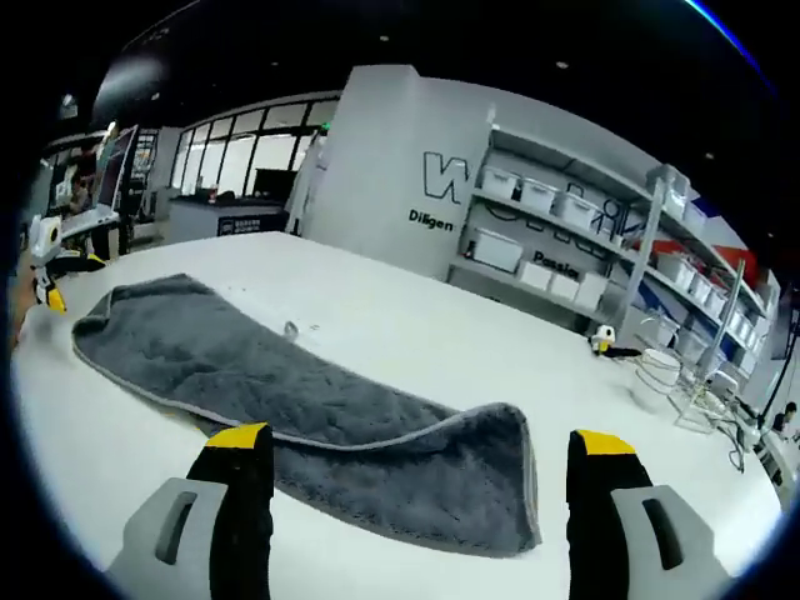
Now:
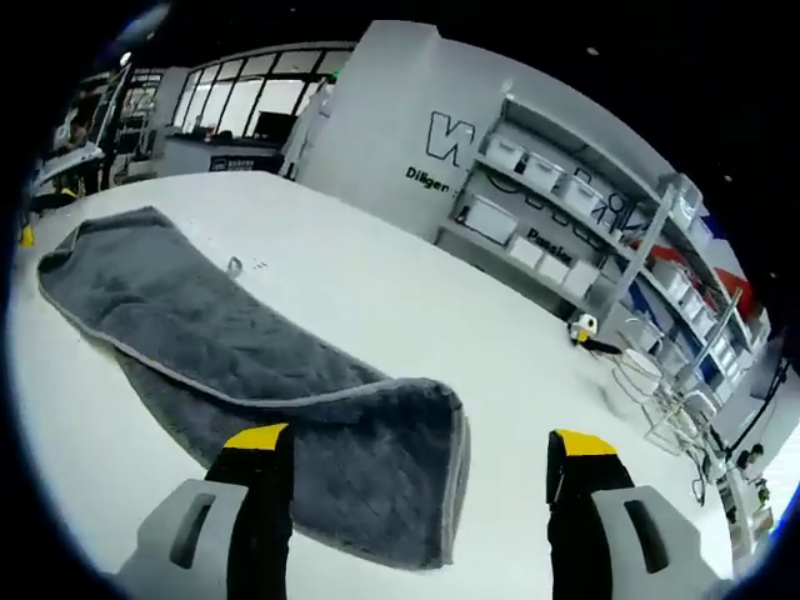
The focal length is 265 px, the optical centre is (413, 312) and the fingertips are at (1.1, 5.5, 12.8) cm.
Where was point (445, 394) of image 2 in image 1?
[512, 412]
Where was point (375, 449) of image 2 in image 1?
[463, 466]
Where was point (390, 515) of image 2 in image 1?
[487, 515]
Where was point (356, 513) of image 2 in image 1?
[462, 518]
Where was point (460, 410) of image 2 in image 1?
[525, 423]
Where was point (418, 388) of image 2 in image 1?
[491, 411]
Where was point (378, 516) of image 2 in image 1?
[478, 518]
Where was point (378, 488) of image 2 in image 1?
[473, 496]
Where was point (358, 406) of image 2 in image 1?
[446, 435]
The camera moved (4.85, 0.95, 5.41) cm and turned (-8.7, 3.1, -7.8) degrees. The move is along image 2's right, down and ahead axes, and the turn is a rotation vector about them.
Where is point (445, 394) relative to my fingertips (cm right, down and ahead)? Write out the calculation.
In image 1: (512, 412)
Lens distortion: too large to triangulate
Depth ≈ 19.7 cm
Right of the camera ≈ 2.5 cm
Down from the camera ≈ 6.3 cm
Offset = (right, down, depth) − fingertips = (2.5, 6.3, 19.7) − (1.1, 5.5, 12.8) = (1.4, 0.8, 6.9) cm
Between the fingers? no
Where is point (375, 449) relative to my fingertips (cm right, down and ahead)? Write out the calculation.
In image 1: (463, 466)
Lens distortion: too large to triangulate
Depth ≈ 19.1 cm
Right of the camera ≈ -3.1 cm
Down from the camera ≈ 11.0 cm
Offset = (right, down, depth) − fingertips = (-3.1, 11.0, 19.1) − (1.1, 5.5, 12.8) = (-4.2, 5.5, 6.3) cm
Between the fingers? no
